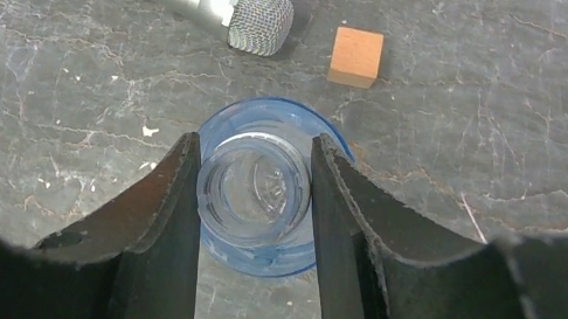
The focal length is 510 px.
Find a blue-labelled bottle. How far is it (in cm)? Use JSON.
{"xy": [256, 195], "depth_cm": 16.0}
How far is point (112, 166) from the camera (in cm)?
33.7
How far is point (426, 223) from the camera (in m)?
0.08
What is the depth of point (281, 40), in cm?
32.6
